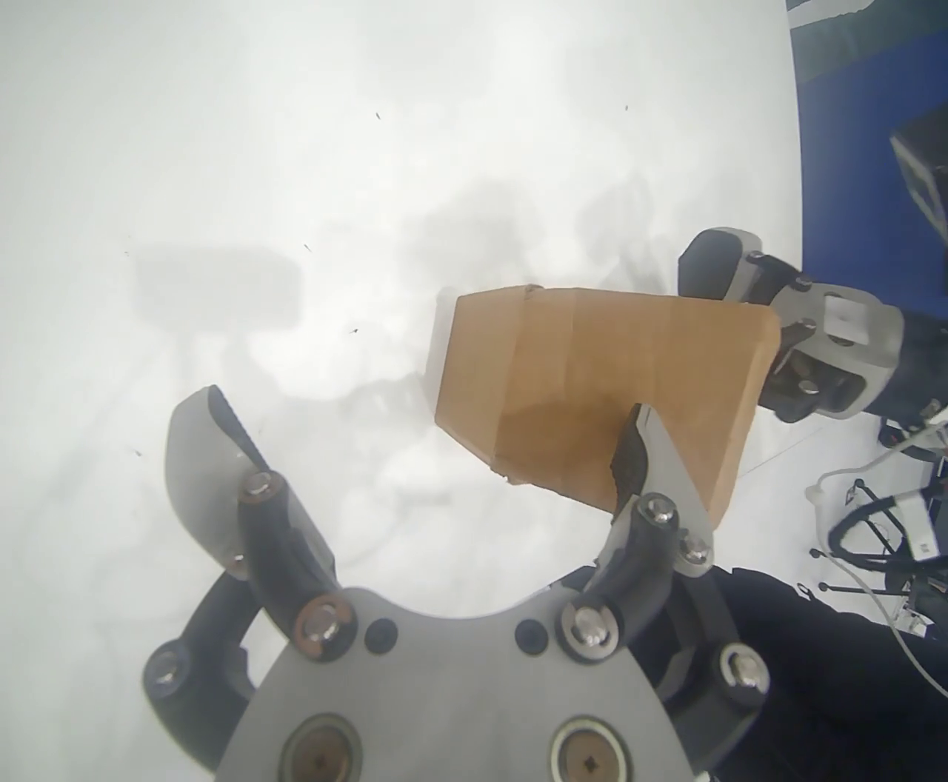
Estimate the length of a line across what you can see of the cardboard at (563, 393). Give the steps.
True span ≈ 14.7 cm
Edges: (440, 378), (751, 417)
Span in pixels = sqrt((751 - 440)^2 + (417 - 378)^2) = 313 px
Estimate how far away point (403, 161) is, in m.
0.188
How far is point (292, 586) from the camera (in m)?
0.065
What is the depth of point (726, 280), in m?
0.227
